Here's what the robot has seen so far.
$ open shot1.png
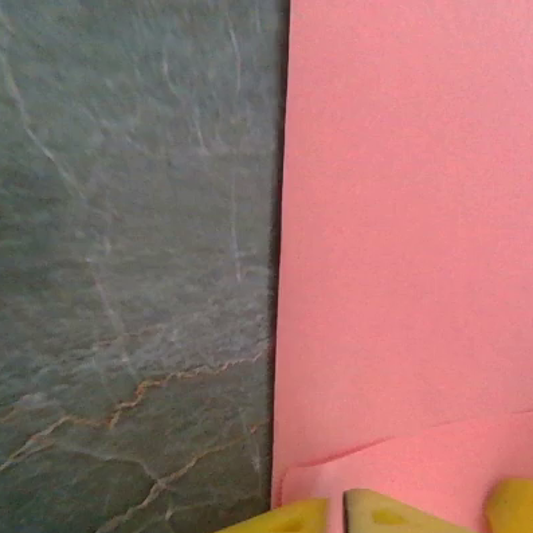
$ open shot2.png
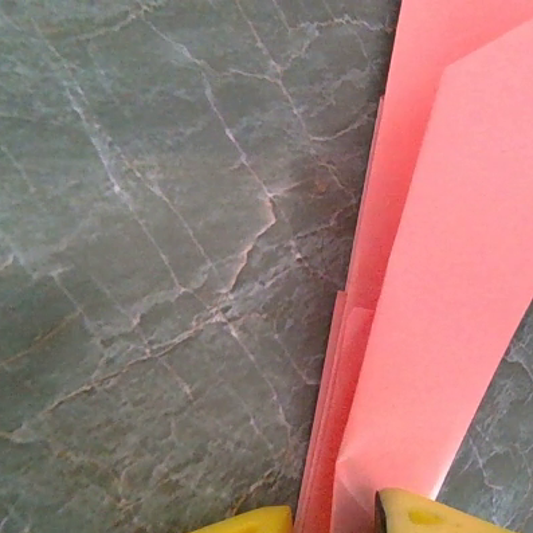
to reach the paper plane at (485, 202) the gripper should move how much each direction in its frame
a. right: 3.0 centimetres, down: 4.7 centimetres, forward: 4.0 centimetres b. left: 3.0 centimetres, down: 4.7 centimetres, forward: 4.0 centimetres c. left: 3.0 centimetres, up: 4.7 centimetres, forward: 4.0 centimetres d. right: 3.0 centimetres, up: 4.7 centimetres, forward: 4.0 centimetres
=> d. right: 3.0 centimetres, up: 4.7 centimetres, forward: 4.0 centimetres
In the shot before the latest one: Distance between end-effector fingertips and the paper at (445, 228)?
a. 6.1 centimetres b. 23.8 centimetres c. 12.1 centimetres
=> a. 6.1 centimetres
